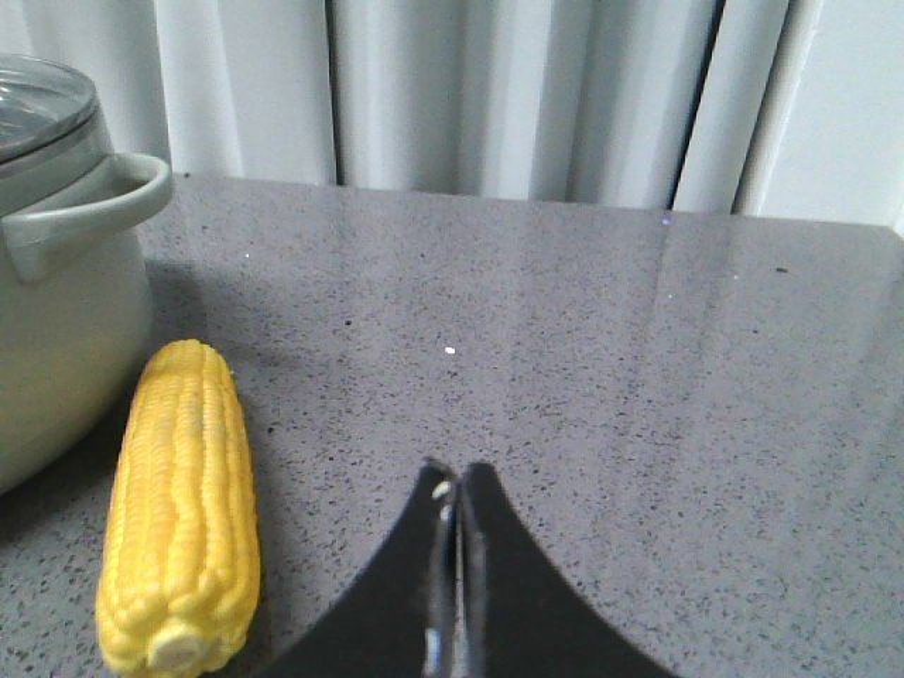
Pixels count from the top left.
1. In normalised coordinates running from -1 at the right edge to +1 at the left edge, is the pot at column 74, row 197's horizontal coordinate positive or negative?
positive
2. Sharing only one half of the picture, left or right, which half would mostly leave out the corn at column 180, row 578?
right
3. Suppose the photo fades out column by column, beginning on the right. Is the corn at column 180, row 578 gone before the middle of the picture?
no
